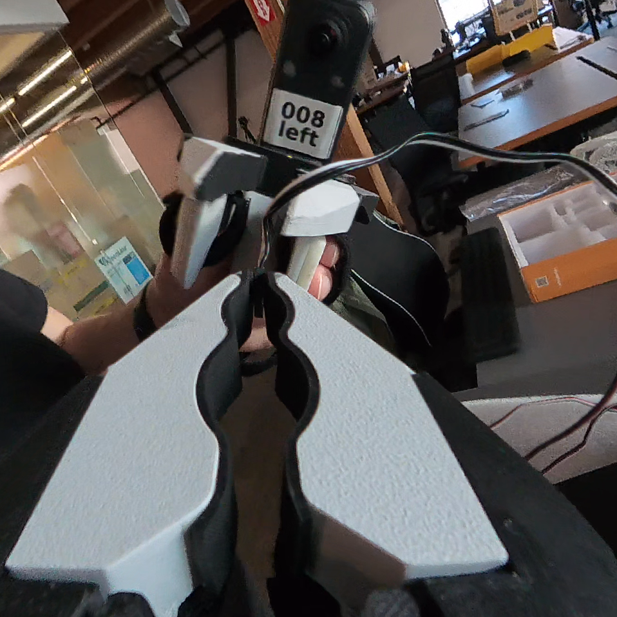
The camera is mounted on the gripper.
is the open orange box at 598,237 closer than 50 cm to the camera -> no
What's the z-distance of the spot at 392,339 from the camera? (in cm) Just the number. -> 131.7
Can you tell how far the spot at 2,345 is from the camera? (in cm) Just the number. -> 30.1
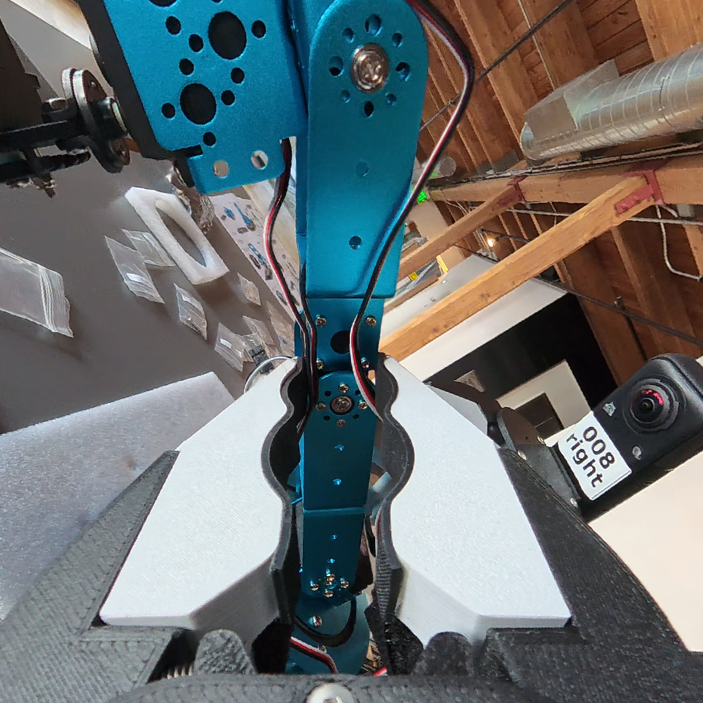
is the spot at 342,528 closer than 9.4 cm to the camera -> no
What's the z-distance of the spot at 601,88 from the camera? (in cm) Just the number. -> 296.3
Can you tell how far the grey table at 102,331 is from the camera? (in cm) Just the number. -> 32.4
